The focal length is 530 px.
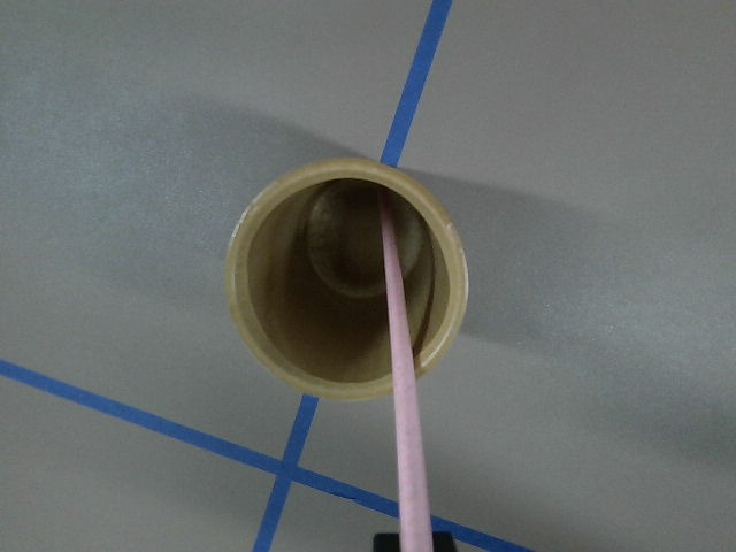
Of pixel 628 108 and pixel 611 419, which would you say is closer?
pixel 628 108

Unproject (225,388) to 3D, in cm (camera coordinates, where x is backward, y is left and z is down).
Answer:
(-32.1, 8.7, 6.9)

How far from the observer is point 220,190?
0.305 m

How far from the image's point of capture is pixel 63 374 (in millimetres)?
328

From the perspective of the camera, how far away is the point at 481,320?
0.304 metres

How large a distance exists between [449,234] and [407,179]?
0.89 inches

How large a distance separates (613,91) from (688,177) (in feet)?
0.202

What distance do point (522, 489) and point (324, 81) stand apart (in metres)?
0.262

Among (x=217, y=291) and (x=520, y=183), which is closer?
(x=520, y=183)

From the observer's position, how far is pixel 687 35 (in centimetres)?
27.6

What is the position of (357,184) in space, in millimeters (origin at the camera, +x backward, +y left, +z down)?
(-279, 6, -47)

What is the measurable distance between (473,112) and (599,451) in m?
0.207

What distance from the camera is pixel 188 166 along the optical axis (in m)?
0.305

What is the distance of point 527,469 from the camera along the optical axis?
12.34 inches

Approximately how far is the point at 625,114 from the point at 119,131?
0.281 meters

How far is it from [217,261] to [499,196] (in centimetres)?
16.5

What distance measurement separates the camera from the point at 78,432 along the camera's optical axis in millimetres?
332

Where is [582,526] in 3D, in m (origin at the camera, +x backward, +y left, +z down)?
(-0.315, -0.127, 0.150)

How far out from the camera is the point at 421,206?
0.579ft

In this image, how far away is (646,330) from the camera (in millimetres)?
297
